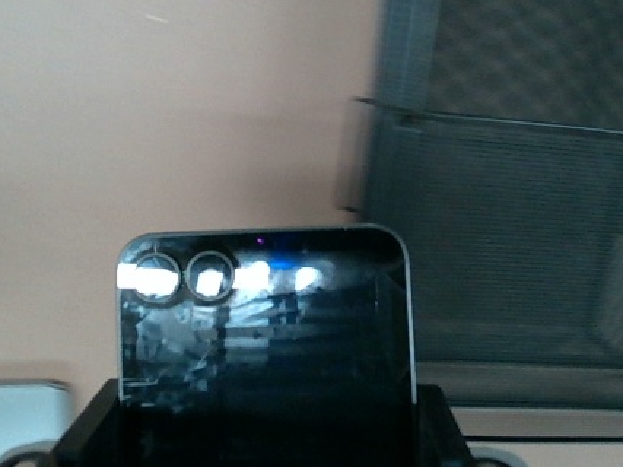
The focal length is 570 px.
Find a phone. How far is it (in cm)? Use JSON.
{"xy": [269, 386], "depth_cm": 14.6}
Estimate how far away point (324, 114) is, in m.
0.446
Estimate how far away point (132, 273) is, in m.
0.146
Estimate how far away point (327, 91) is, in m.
0.442
